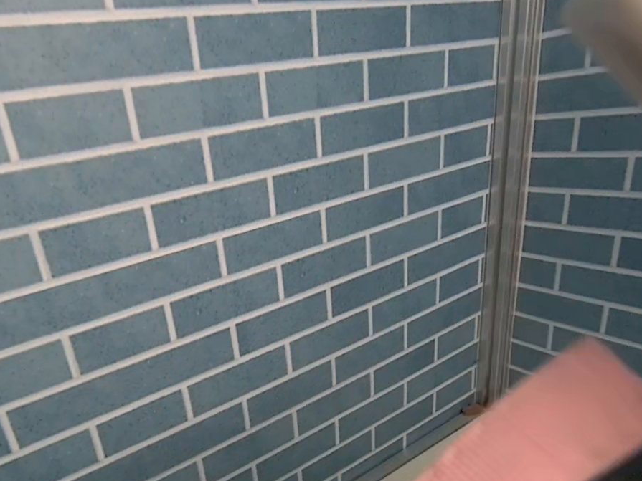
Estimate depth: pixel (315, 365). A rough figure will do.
Pixel (315, 365) sits about 56 centimeters away.
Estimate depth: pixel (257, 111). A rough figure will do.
Pixel (257, 111) sits about 47 centimeters away.
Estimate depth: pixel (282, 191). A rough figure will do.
Pixel (282, 191) sits about 50 centimeters away.
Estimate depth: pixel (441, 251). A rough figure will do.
Pixel (441, 251) sits about 68 centimeters away.
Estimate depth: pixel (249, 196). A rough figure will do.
Pixel (249, 196) sits about 47 centimeters away.
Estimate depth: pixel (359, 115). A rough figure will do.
Pixel (359, 115) sits about 55 centimeters away.
